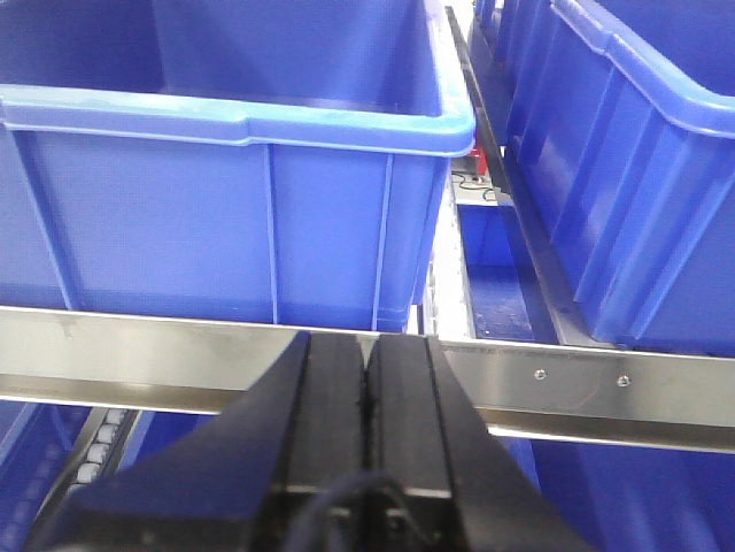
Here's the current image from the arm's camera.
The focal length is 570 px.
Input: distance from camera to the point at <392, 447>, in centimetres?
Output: Approximately 8.1 cm.
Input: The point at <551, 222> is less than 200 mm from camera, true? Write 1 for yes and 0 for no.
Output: 0
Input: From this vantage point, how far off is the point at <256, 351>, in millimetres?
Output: Approximately 378 mm.
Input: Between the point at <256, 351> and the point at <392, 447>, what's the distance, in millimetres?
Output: Approximately 307 mm.
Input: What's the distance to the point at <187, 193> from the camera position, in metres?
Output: Approximately 0.311 m.
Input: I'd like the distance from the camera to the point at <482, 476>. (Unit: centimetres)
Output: Approximately 7.3 cm.
